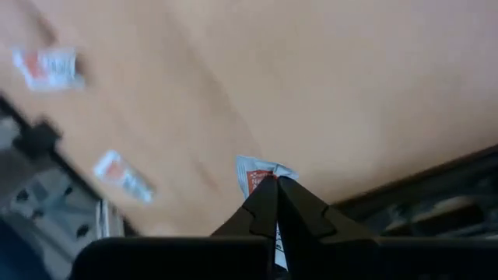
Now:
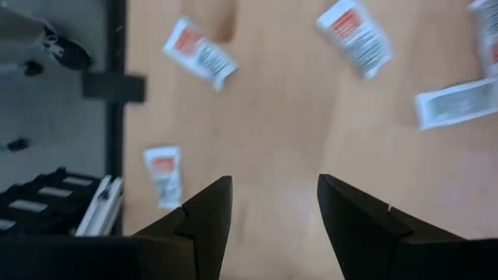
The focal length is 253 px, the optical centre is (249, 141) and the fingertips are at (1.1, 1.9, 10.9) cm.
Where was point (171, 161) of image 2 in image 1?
[116, 164]
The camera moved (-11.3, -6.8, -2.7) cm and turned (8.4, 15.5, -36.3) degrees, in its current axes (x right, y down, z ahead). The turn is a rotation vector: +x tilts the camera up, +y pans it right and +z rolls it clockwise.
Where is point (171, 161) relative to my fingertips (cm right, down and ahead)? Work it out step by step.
Same point in image 1: (116, 164)
Lens distortion: small
Corrected for the turn = (116, 164) rotated by (-8.4, -15.5, 36.3) degrees = (20, 83)
Disparity in x = 20 - 171 = -151 px
Pixels from centre = 20 - 249 = -229 px
Depth = (focal length * move right - pixels from centre * move ahead) / disparity = (253 * (-11.3) - (-229) * (-2.7)) / (-151) = (-2858.9 - 618.3) / (-151) = -3477.2 / (-151) = 23.0 cm
Right of the camera = (x - centre x) * depth / focal length = (171 - 249) * 23.0 / 253 = -7.1 cm
Down from the camera = (y - centre y) * depth / focal length = (161 - 141) * 23.0 / 253 = 1.8 cm
Offset = (right, down, depth) - fingertips = (-7.1, 1.8, 23.0) - (1.1, 1.9, 10.9) = (-8.2, -0.1, 12.1) cm
Between the fingers? no
